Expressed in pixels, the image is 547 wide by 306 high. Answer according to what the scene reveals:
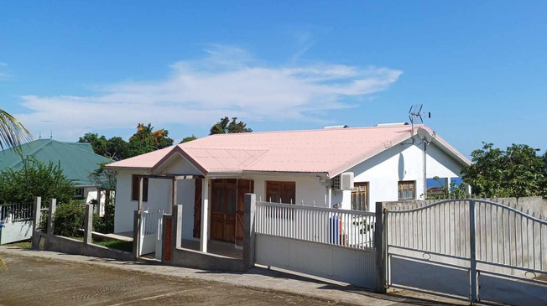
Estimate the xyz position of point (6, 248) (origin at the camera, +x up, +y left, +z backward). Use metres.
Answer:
(-3.82, 10.66, -19.18)

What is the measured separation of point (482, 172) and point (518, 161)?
1.10 metres

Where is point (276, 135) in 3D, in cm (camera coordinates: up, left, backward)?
(74, -13, -1995)

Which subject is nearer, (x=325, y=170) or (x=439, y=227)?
(x=439, y=227)

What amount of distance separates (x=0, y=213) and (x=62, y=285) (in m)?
11.2

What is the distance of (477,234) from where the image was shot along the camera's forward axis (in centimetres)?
832

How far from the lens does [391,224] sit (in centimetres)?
918

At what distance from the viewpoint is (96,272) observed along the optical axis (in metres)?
13.4

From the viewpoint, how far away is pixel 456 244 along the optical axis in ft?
31.2

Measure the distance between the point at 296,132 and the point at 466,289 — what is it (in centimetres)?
1240

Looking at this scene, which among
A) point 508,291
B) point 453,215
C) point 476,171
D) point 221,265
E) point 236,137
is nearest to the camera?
point 508,291

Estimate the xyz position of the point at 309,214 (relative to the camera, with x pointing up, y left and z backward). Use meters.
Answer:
(-1.38, -0.83, -10.62)

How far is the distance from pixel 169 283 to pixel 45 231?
1035 cm

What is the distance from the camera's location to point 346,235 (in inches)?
387

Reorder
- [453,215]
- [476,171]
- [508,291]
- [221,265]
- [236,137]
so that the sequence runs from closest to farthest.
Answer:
[508,291] → [453,215] → [221,265] → [476,171] → [236,137]

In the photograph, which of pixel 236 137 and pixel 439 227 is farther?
pixel 236 137

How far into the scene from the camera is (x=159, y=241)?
47.1ft

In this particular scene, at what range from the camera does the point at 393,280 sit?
915cm

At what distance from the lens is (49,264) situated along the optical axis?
15.1 meters

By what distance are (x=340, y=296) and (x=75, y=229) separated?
13616mm

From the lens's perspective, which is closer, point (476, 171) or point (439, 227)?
point (439, 227)

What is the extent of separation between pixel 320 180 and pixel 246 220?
2611mm

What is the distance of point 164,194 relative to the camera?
1807 cm
